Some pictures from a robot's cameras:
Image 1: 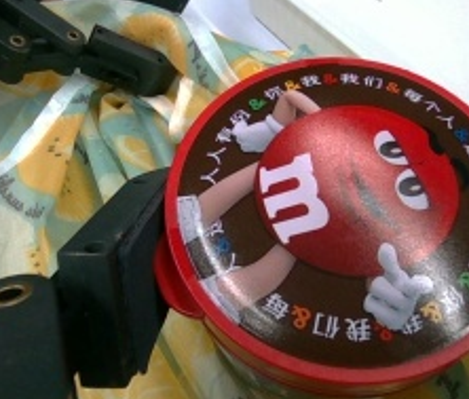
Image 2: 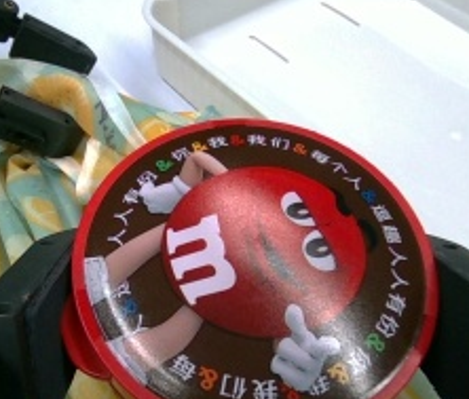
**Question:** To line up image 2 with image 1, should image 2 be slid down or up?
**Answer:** up

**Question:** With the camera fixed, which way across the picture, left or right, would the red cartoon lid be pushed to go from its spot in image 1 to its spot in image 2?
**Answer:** left

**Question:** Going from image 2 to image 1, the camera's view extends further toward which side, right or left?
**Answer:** left

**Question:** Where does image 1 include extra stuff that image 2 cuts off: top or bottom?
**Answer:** bottom

